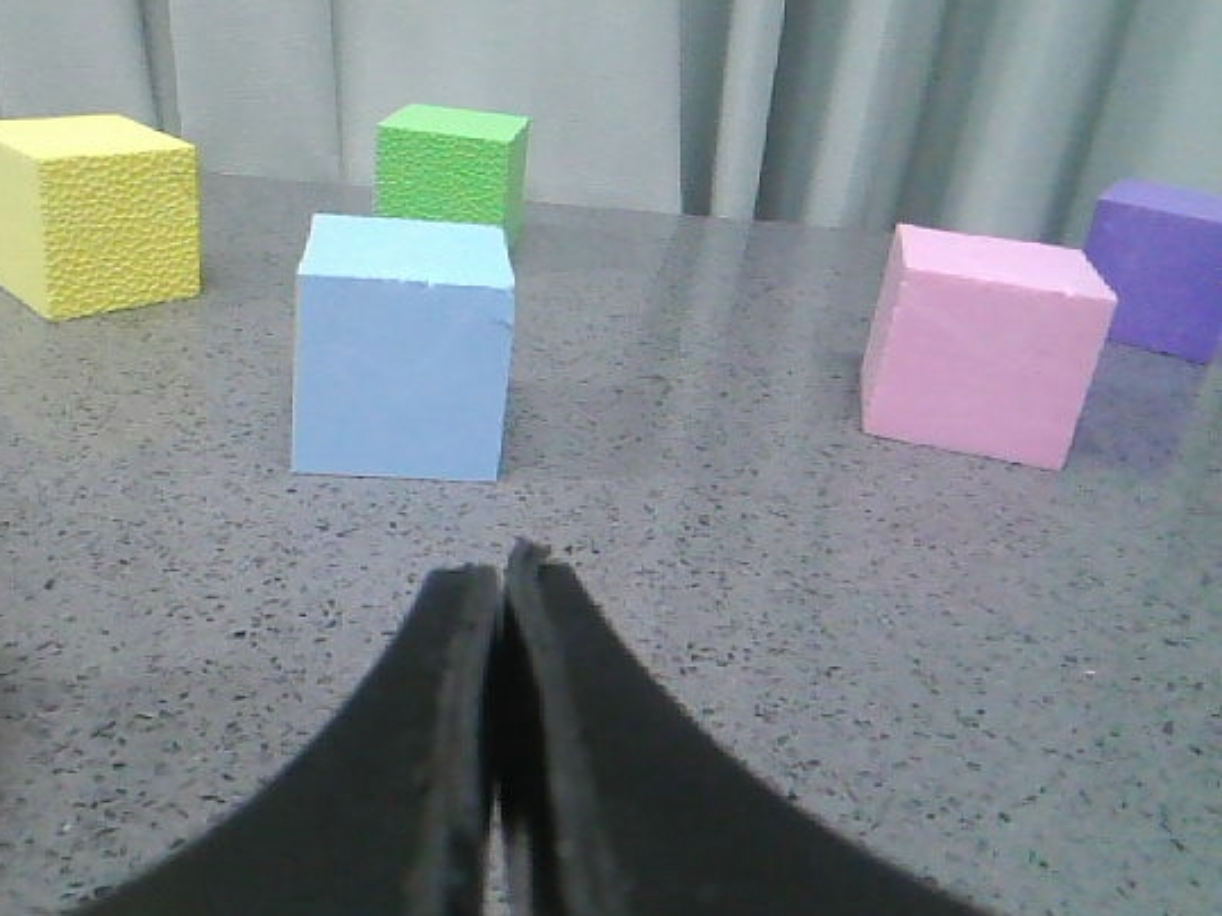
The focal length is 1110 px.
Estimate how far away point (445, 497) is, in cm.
31.2
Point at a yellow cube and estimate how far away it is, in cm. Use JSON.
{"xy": [85, 198], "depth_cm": 39.6}
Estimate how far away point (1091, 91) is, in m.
0.641
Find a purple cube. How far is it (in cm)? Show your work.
Position in the image: (1155, 243)
Opposite edges: (1152, 184), (1152, 350)
Size in the image = 350 - 184 = 166 px
True size ~ 7.4 cm
Distance from the camera = focal length * true size / size in the image = 1110 * 7.4 / 166 = 49.5 cm
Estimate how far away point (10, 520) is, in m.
0.282
